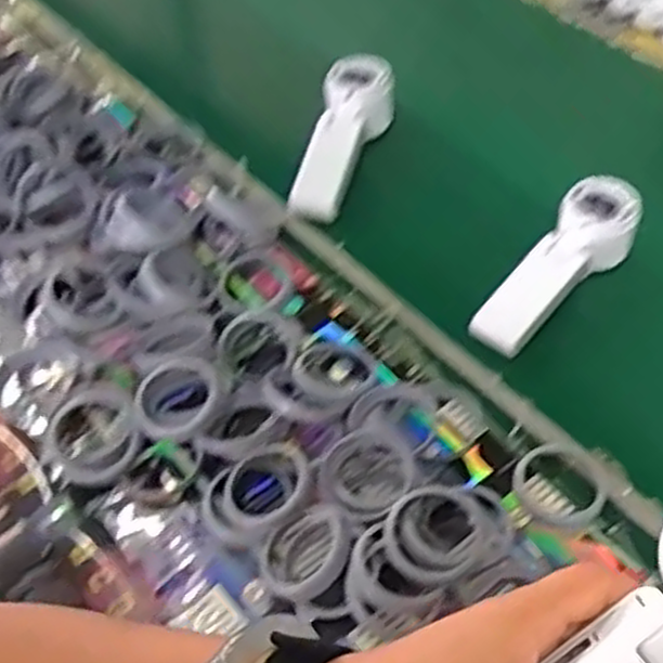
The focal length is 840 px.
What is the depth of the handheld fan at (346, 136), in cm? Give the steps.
Opposite edges: (372, 54), (320, 223)
Physical size ≈ 15.6 cm
Size in pixels = sqrt((372 - 320)^2 + (223 - 54)^2) = 177 px
Distance from the camera = focal length * physical size / size in pixels = 840 * 15.6 / 177 = 74.0 cm
